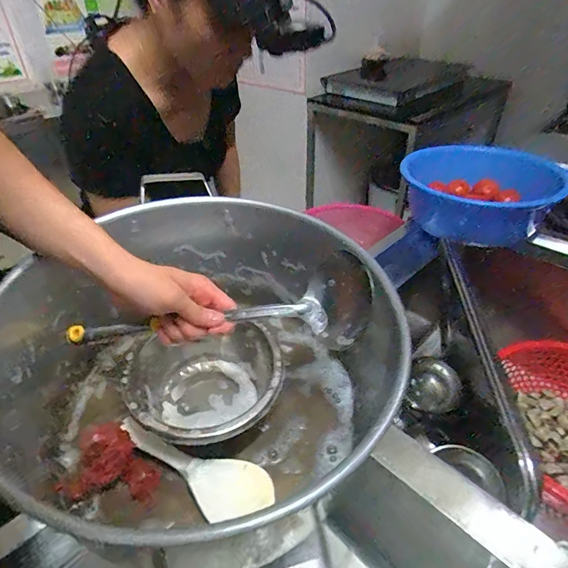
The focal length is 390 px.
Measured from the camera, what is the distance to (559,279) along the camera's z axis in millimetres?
786

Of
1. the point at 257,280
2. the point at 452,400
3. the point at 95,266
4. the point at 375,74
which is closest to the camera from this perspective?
the point at 95,266

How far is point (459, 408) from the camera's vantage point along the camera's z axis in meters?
0.715

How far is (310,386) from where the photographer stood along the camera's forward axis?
50.9cm

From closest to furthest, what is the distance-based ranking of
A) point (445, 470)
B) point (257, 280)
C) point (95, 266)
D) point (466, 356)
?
point (95, 266) < point (445, 470) < point (257, 280) < point (466, 356)

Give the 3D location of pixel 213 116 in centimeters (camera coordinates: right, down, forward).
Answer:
(-12.6, -29.6, 68.4)

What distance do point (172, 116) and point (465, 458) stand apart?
28.00 inches

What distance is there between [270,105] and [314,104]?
0.796ft

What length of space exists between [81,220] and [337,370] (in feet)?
1.160

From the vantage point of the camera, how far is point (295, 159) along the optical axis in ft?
6.690

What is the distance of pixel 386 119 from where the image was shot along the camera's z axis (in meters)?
1.558

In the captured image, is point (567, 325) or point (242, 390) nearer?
point (242, 390)

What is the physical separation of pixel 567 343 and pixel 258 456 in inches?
27.24

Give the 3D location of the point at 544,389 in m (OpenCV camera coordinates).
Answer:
(0.535, 0.216, 0.793)

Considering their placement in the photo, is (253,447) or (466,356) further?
(466,356)

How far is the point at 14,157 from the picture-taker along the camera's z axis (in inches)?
14.44

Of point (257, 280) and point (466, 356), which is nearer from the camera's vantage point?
point (257, 280)

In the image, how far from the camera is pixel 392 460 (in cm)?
43.2

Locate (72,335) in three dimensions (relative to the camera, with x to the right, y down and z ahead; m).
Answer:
(-0.235, 0.057, 0.429)

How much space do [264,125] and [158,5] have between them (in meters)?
1.622

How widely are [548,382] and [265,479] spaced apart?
69.6 centimetres

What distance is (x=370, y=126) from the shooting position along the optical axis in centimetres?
163.7

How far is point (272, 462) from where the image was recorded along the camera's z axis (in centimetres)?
43.9
